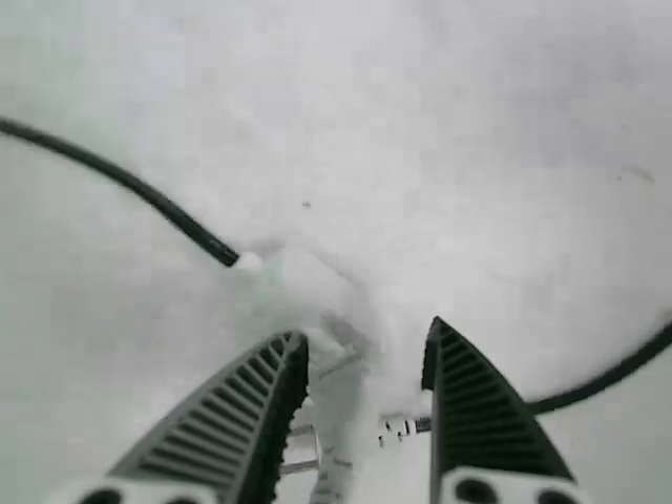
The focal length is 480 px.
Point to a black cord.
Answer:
(127, 184)

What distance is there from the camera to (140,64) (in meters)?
0.101

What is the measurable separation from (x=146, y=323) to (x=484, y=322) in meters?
0.106

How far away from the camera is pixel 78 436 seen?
0.579ft

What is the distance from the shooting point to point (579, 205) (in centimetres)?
12.9

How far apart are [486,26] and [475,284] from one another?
7.3 cm

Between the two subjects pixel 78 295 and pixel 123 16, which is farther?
pixel 78 295

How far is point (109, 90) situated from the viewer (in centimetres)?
10.4

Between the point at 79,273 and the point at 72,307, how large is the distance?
0.014 meters

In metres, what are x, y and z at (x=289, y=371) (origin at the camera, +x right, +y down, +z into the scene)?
(-0.009, 0.029, 0.112)

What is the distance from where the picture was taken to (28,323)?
0.465ft

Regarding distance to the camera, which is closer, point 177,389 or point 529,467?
point 529,467

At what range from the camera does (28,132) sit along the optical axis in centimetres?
10.9

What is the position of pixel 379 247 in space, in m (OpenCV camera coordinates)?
(0.015, 0.000, 0.134)

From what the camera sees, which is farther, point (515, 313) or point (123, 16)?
point (515, 313)

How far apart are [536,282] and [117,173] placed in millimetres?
122

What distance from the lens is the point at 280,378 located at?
0.108 meters

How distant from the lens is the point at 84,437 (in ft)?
0.580
